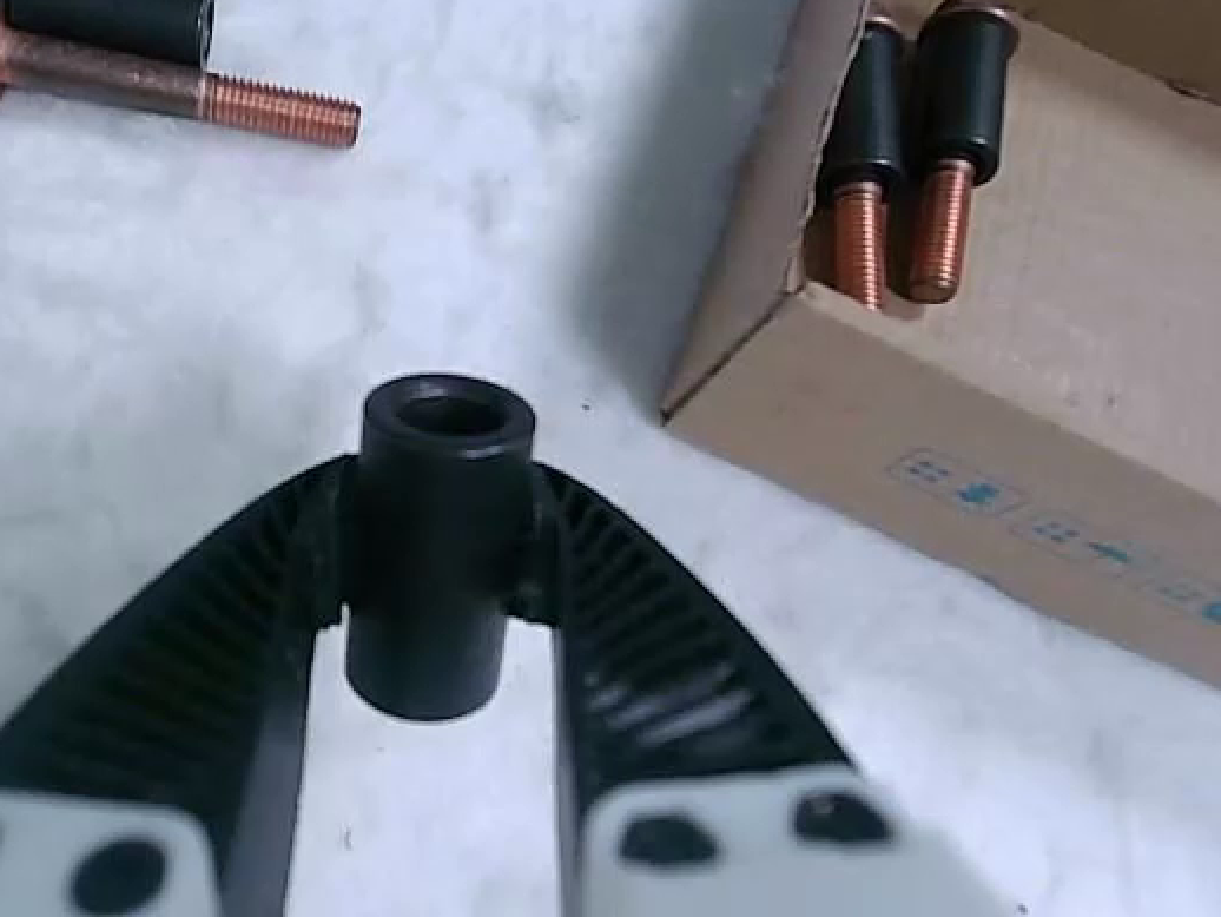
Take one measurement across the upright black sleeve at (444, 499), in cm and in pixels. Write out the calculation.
Physical size ≈ 4.1 cm
Edge pixels: (421, 719), (458, 376)
Size in pixels = sqrt((458 - 421)^2 + (719 - 376)^2) = 345 px
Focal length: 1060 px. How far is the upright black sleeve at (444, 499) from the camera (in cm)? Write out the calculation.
Distance = focal length * physical size / size in pixels = 1060 * 4.1 / 345 = 12.6 cm
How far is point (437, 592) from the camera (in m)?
0.120
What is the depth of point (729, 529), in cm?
18.4
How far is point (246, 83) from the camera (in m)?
0.194
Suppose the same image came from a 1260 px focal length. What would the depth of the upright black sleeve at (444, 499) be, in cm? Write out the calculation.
Distance = focal length * physical size / size in pixels = 1260 * 4.1 / 345 = 15.0 cm
